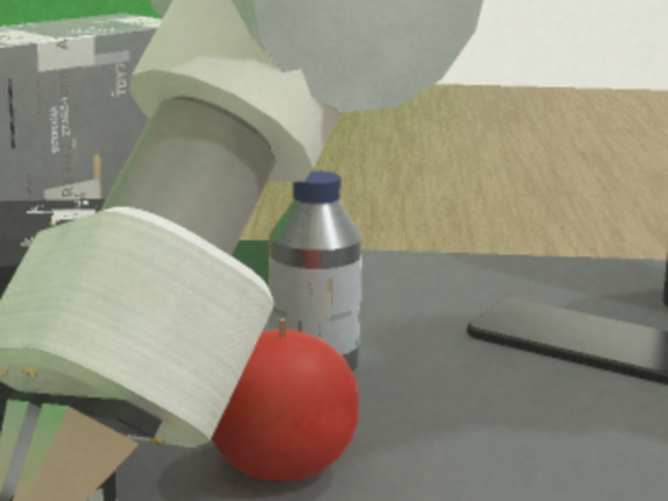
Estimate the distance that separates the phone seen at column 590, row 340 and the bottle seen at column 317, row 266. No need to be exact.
203mm.

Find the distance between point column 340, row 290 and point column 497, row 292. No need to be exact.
211mm.

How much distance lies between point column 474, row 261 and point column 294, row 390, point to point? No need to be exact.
417mm.

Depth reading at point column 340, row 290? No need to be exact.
783mm.

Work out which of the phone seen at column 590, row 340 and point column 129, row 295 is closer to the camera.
Point column 129, row 295.

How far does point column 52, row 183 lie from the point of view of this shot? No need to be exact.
699mm.

